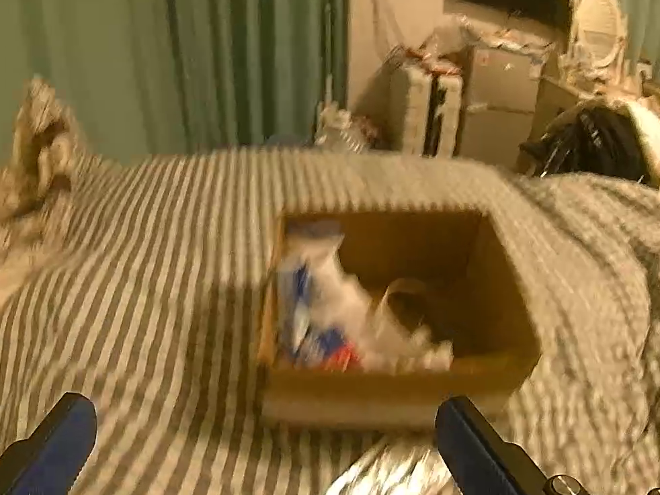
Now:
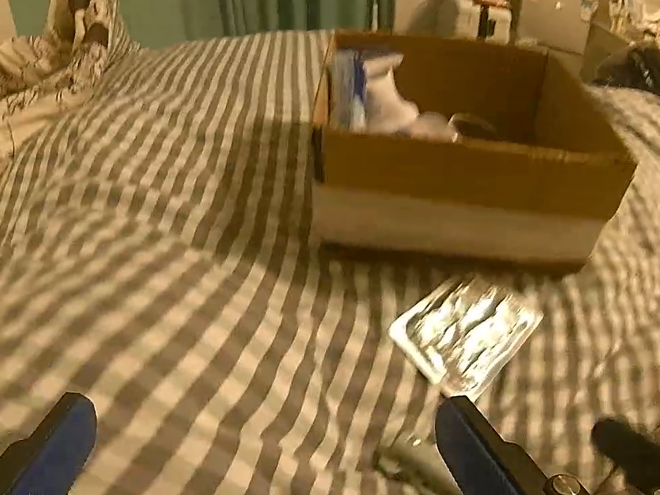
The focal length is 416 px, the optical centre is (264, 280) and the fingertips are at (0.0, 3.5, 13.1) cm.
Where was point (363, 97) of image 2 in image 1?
[305, 292]
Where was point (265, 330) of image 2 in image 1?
out of view
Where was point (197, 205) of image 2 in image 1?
[168, 392]
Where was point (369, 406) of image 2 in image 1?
out of view
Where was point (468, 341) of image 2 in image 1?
out of view
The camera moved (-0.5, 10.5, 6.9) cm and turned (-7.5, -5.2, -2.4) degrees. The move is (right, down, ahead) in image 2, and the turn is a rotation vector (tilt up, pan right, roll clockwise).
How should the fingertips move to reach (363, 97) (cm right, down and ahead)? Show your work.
Same point in image 1: (305, 292)
Lens distortion: too large to triangulate
Depth by eye ≈ 27.4 cm
Right of the camera ≈ 7.2 cm
Down from the camera ≈ -13.4 cm
Offset = (right, down, depth) − fingertips = (7.2, -13.4, 27.4) − (0.0, 3.5, 13.1) = (7.2, -16.9, 14.3) cm
Is that point where the fingertips would close? no
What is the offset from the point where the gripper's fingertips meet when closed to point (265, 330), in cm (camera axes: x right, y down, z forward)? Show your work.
Same point in image 1: out of view, so can't triangulate
Depth by eye ≈ 20.2 cm
Right of the camera = (x − centre x) × depth / focal length = (265 − 264) × 20.2 / 416 = 0.0 cm
Down from the camera = (y − centre y) × depth / focal length = (330 − 280) × 20.2 / 416 = 2.4 cm
Offset = (right, down, depth) − fingertips = (0.0, 2.4, 20.2) − (0.0, 3.5, 13.1) = (0.0, -1.1, 7.1) cm
Is that point where the fingertips would close? no
